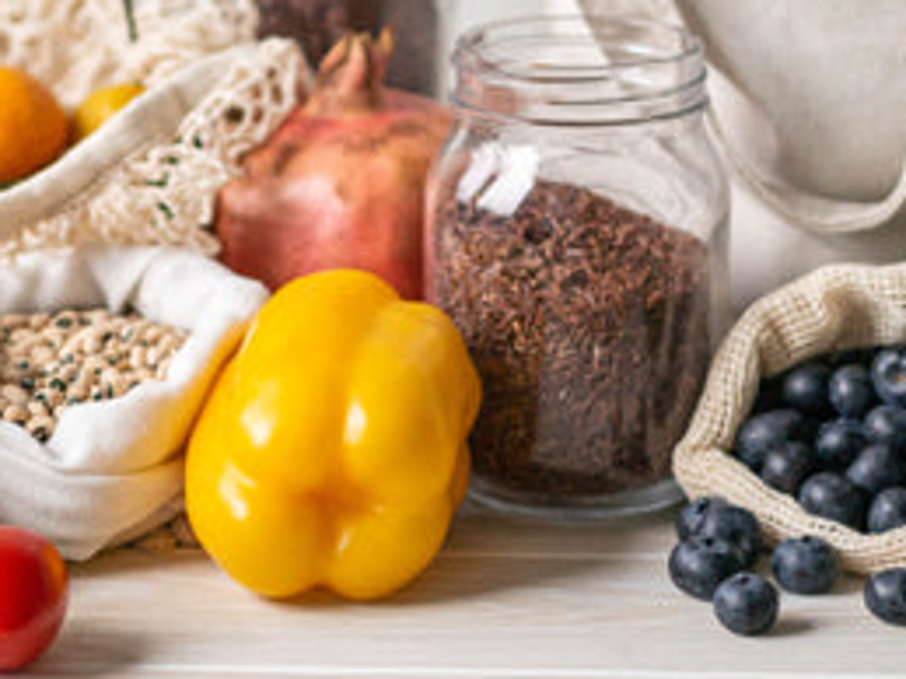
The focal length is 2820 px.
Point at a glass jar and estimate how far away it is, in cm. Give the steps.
Position in the image: (578, 257)
Edge pixels: (575, 19), (582, 516)
Size in pixels = √((582 - 575)² + (516 - 19)²) = 497 px
True size ≈ 15.8 cm
Depth = focal length × true size / size in pixels = 2820 × 15.8 / 497 = 89.6 cm
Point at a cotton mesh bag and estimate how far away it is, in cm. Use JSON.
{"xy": [43, 47], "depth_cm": 112.8}
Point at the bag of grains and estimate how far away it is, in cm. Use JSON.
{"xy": [82, 379], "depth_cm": 89.2}
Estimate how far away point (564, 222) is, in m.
0.883
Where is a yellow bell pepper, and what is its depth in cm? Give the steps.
Position in the image: (334, 442)
Edge pixels: (267, 596), (397, 295)
Size in pixels = √((397 - 267)² + (596 - 295)²) = 328 px
True size ≈ 9.7 cm
Depth = focal length × true size / size in pixels = 2820 × 9.7 / 328 = 83.4 cm
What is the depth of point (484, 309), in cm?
89.3
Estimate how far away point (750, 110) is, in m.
0.953
